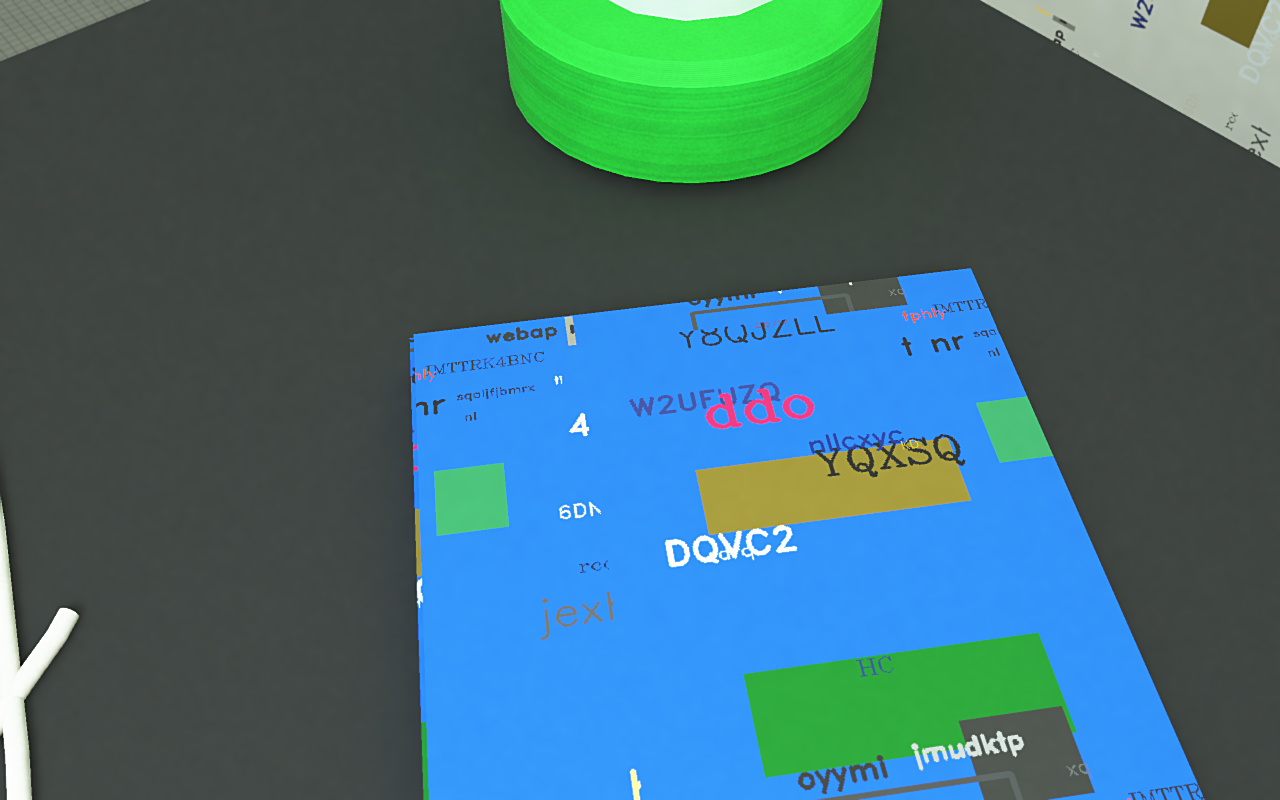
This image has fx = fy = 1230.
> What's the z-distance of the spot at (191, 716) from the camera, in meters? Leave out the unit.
0.212
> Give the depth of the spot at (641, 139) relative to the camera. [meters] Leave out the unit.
0.282
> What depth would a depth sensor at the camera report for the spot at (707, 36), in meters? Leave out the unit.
0.274
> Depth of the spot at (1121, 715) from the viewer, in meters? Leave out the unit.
0.197
